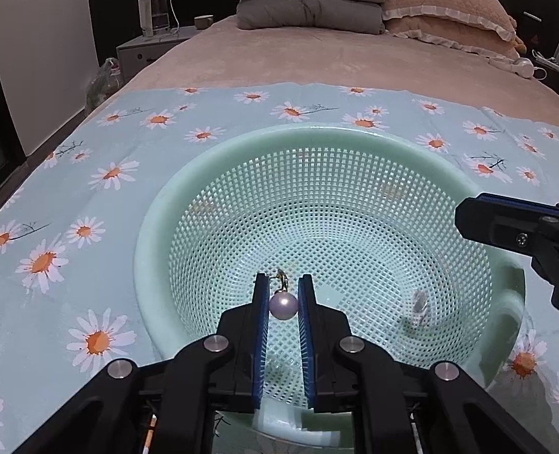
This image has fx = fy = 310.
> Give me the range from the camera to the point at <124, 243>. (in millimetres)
244 mm.
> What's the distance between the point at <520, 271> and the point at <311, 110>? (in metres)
0.373 m.
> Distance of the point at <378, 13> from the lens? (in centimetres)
101.0 cm.
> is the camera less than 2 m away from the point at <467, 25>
Yes.
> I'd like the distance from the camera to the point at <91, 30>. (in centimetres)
144.8 cm.
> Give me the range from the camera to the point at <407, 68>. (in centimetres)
66.3 cm.
